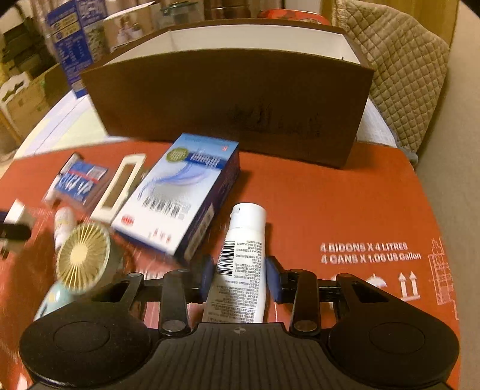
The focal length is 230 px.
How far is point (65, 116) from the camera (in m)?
0.386
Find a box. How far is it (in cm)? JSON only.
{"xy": [169, 214], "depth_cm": 15.9}
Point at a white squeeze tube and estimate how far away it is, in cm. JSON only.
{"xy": [237, 293], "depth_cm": 12.0}
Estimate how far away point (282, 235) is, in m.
0.188
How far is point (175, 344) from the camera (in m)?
0.049
